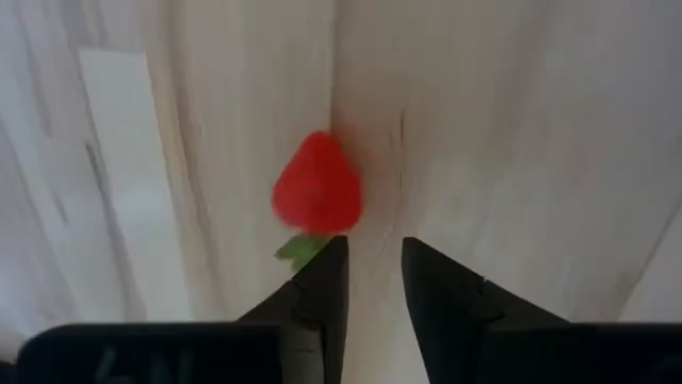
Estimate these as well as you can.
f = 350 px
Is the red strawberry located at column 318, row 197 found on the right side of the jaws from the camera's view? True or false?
false
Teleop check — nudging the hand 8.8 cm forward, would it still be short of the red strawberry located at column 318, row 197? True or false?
false
